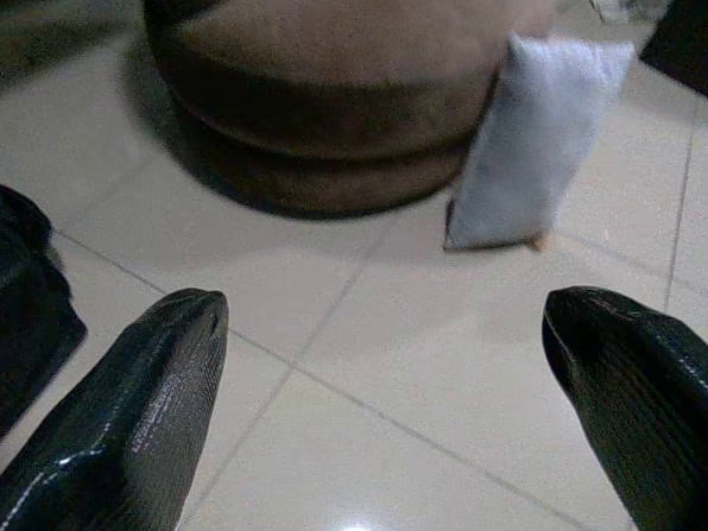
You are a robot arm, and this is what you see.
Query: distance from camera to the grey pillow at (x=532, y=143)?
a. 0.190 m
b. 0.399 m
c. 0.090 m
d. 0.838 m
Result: d
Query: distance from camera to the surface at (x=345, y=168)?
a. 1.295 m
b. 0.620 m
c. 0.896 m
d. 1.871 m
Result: c
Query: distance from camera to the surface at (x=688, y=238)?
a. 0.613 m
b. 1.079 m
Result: b
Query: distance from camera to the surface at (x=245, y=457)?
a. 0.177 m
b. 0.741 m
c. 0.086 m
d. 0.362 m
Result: b
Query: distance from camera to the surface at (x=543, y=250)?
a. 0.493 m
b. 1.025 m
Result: b
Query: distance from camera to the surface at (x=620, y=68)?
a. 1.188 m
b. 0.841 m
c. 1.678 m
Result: b
